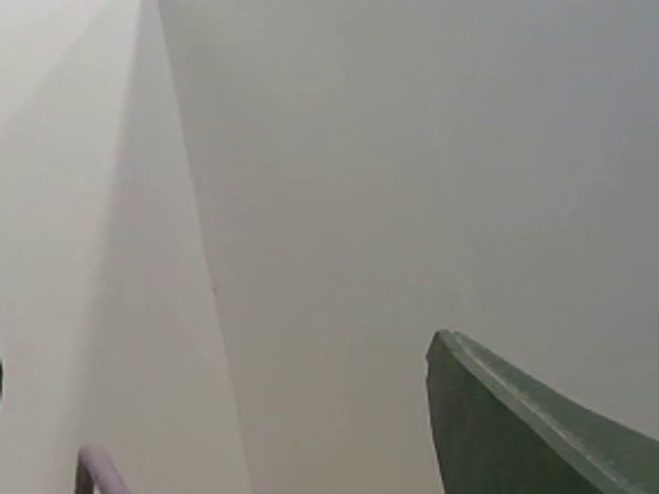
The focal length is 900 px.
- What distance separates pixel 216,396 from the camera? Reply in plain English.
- The distance between the lens and pixel 216,396 is 47.5 inches.
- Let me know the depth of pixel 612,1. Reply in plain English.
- From where the picture was taken, pixel 612,1 is about 32.1 inches away.
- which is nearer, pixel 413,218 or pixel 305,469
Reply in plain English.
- Between pixel 413,218 and pixel 305,469, the one closer to the camera is pixel 413,218.
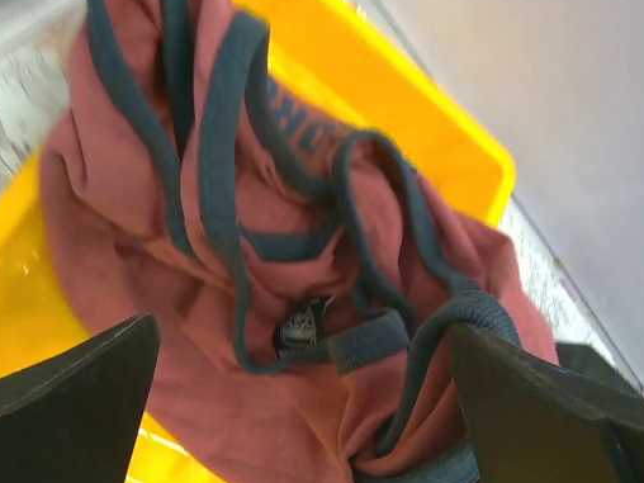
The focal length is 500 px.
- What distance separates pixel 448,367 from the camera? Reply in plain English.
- The distance between the lens and pixel 448,367 is 5.7 inches.
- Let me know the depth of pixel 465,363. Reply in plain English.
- From where the picture was taken, pixel 465,363 is about 5.3 inches away.
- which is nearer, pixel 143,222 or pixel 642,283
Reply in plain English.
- Between pixel 143,222 and pixel 642,283, the one closer to the camera is pixel 143,222.
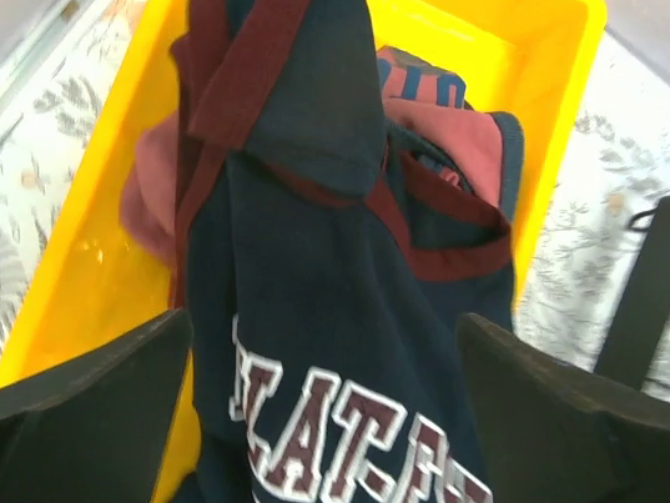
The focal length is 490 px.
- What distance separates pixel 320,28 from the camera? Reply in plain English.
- The distance between the lens and pixel 320,28 is 7.1 inches.
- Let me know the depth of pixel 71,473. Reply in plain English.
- From where the picture was taken, pixel 71,473 is about 3.2 inches away.
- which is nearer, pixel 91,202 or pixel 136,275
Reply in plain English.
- Between pixel 91,202 and pixel 136,275, the one closer to the camera is pixel 91,202.
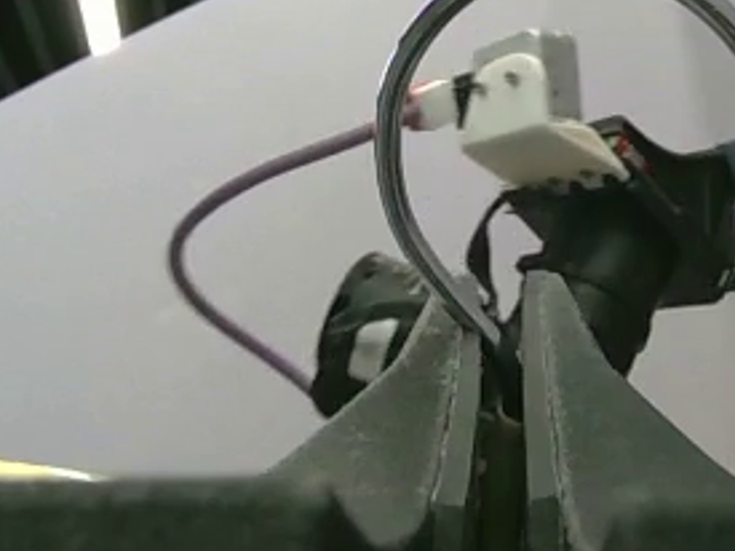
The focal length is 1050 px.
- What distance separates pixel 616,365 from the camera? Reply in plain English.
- The distance between the lens and pixel 616,365 is 16.7 inches.
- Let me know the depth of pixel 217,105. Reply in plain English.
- From where the picture was taken, pixel 217,105 is about 37.4 inches away.
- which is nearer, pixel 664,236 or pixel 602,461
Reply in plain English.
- Between pixel 664,236 and pixel 602,461, the one closer to the camera is pixel 602,461.
